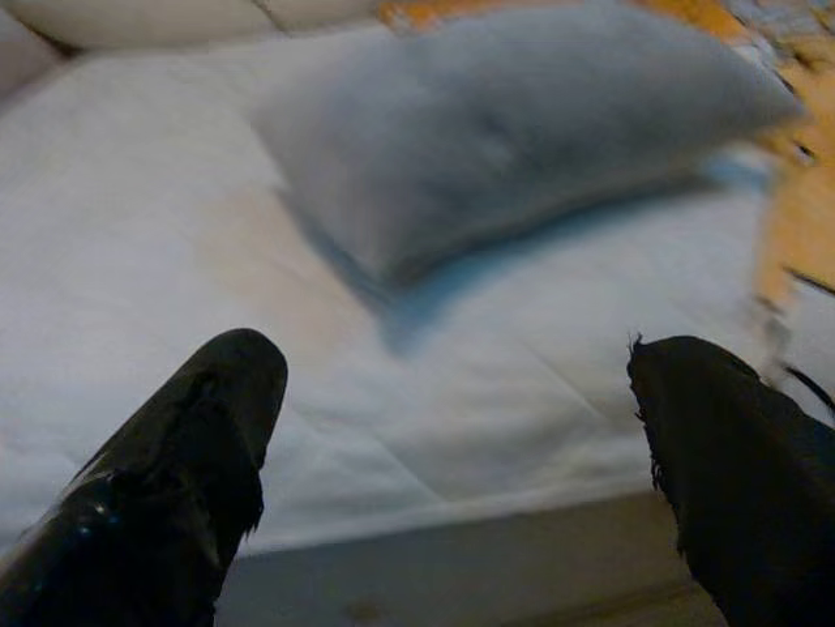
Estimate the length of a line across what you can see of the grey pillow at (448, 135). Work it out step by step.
Physical span ≈ 34.4 cm
Edge pixels: (293, 198), (701, 33)
Apparent span = √((701 − 293)² + (198 − 33)²) = 440 px
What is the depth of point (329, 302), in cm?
38.0
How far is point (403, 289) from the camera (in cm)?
37.9
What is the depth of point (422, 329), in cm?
35.1
